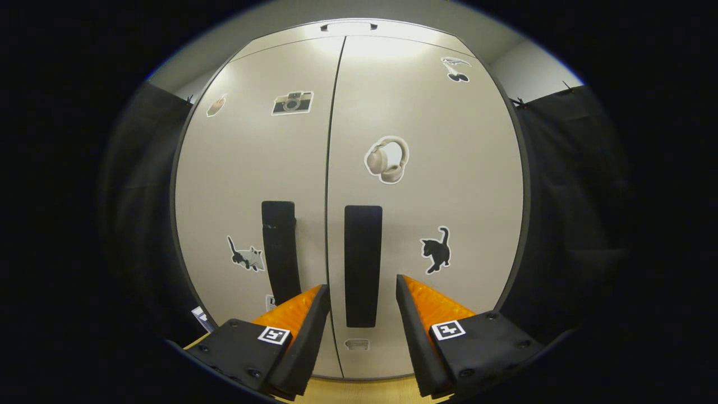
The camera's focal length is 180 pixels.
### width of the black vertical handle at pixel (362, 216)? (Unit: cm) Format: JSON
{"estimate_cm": 3.1}

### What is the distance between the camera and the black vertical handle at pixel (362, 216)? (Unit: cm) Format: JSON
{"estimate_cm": 14.8}

